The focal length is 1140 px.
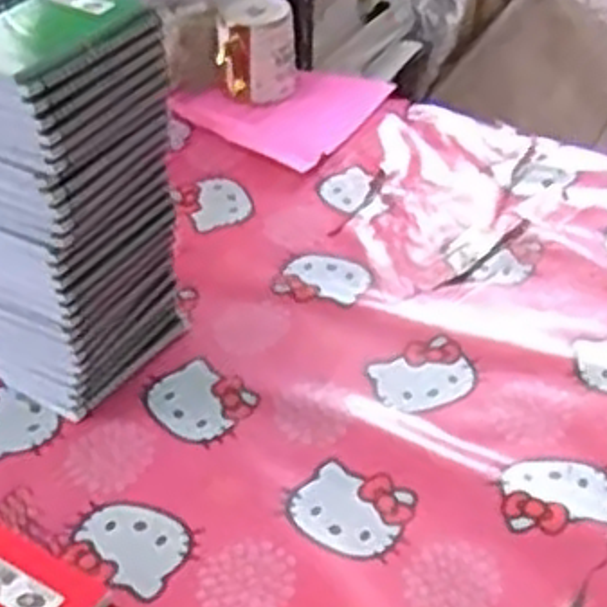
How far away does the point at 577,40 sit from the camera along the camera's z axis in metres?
1.881

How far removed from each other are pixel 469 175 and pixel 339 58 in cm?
36.2

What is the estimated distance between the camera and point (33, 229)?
757 mm

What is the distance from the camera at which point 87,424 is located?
0.853 meters

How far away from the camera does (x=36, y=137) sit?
716 mm

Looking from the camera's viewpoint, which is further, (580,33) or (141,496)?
(580,33)

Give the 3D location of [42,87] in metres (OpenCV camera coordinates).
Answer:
(-0.162, -0.134, 0.698)

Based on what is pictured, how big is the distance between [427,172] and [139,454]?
438 mm

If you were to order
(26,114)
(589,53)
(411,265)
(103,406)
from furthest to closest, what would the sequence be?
(589,53), (411,265), (103,406), (26,114)

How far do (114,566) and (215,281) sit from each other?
0.301 m

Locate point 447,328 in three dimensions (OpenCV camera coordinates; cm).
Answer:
(11.7, 2.0, 92.0)

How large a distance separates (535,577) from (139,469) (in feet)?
0.923

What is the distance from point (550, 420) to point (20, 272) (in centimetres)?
39.4

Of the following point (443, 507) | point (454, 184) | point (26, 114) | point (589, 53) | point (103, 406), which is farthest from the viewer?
point (589, 53)

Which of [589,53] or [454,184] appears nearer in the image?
[454,184]

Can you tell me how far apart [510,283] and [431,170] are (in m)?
0.190

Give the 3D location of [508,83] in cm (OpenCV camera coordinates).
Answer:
(32.5, -34.8, 178.0)

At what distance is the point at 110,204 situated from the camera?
0.787 m

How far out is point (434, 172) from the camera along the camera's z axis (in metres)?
1.104

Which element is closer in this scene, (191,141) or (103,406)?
(103,406)

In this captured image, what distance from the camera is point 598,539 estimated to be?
0.742 meters

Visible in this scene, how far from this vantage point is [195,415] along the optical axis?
0.849 meters

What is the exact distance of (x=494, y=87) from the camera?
69.69 inches
